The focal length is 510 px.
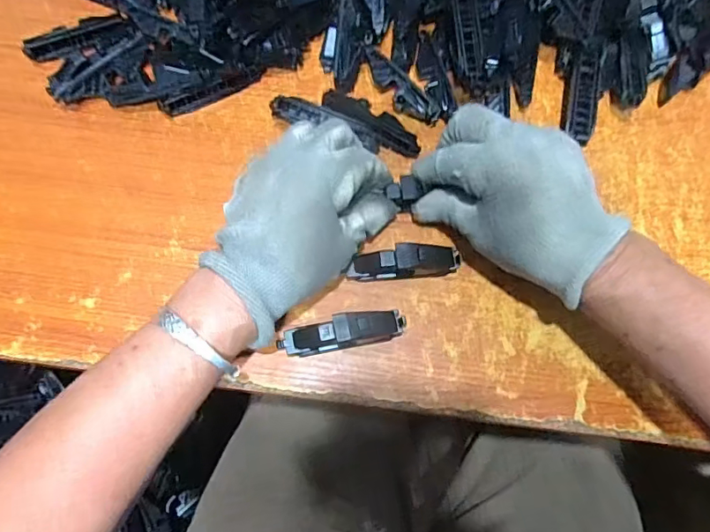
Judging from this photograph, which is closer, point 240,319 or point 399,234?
point 240,319

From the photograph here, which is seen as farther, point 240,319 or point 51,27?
point 51,27

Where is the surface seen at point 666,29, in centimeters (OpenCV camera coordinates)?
(23.5, -17.9, 39.3)

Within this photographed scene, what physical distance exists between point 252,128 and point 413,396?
0.752ft

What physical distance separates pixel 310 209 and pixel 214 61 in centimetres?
16.0

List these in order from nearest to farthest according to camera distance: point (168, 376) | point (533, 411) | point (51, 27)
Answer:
point (168, 376)
point (533, 411)
point (51, 27)

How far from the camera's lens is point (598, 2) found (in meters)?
0.390

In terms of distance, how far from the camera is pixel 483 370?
1.085ft

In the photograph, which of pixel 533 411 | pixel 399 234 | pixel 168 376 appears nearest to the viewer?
pixel 168 376

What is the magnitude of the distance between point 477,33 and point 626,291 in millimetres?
212

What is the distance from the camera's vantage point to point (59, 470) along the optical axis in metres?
0.240

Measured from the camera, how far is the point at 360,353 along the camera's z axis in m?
0.333

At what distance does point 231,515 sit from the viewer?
15.63 inches

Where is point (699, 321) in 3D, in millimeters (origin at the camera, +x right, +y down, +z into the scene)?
(173, 28, 260)

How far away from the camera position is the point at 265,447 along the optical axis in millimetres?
392

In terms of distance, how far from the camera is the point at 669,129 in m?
0.394

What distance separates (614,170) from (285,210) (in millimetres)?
252

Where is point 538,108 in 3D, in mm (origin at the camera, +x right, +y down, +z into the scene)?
(141, -121, 398)

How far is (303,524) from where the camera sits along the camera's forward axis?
14.66 inches

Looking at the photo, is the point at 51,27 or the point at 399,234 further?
the point at 51,27

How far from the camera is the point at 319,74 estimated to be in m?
0.401

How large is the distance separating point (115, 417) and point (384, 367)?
6.34 inches

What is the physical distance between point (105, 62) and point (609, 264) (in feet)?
1.231
